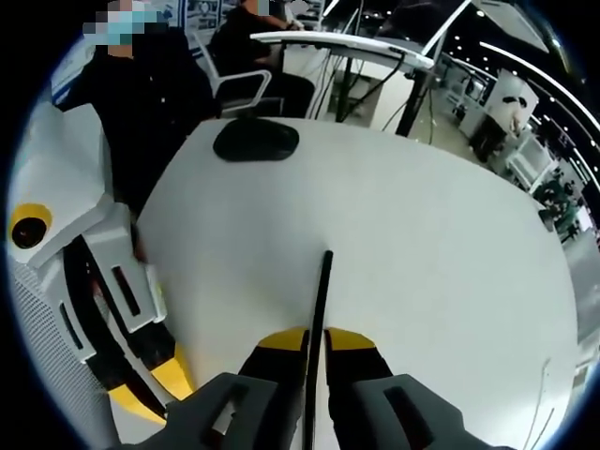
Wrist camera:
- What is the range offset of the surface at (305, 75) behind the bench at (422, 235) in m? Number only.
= 0.908
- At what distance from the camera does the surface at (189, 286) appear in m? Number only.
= 0.126
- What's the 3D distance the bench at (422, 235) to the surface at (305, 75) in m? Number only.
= 1.451
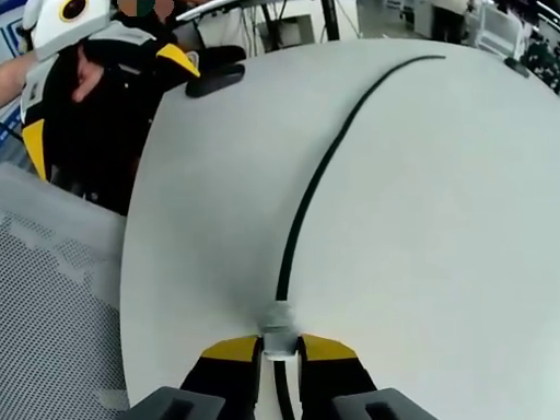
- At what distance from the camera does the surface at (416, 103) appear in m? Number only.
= 0.219
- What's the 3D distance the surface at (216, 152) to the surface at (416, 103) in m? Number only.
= 0.236
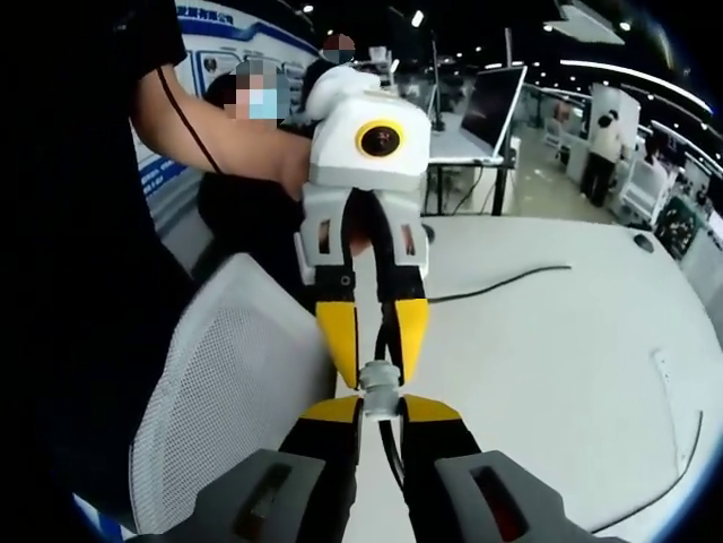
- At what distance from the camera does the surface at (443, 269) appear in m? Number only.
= 0.415
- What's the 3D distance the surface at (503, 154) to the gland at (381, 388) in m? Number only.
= 0.623
